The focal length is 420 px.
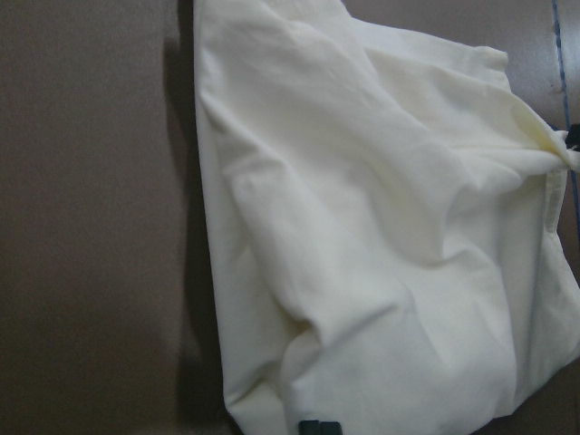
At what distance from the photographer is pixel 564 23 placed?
49.2cm

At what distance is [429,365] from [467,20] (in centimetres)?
29.0

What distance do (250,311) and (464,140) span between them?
0.173 meters

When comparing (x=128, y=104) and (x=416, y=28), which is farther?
(x=416, y=28)

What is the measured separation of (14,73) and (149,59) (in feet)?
0.154

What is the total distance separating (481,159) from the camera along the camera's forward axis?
240 millimetres

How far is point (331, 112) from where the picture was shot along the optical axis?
0.569ft

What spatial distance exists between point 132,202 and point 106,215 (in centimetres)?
1.0

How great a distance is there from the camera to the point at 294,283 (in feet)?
0.467

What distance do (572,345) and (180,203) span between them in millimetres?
292

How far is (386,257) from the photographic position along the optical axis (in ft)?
0.636

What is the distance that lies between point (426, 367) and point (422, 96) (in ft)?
0.501

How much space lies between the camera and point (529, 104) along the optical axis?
0.396m

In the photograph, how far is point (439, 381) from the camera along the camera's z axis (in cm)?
17.5

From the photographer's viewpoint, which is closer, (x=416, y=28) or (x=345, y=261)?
(x=345, y=261)

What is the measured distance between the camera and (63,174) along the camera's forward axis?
142 mm

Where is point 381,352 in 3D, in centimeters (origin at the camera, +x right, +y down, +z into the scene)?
(3.4, 5.0, 15.8)

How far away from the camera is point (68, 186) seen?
14.2cm

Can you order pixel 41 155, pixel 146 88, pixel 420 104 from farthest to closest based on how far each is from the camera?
1. pixel 420 104
2. pixel 146 88
3. pixel 41 155

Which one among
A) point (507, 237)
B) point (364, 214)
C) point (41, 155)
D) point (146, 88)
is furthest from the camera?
point (507, 237)

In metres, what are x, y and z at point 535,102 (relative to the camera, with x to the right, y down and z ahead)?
(0.236, -0.113, 0.405)

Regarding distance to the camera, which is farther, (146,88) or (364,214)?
(364,214)

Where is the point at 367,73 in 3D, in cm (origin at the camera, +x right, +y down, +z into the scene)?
(3.3, -6.3, 18.3)
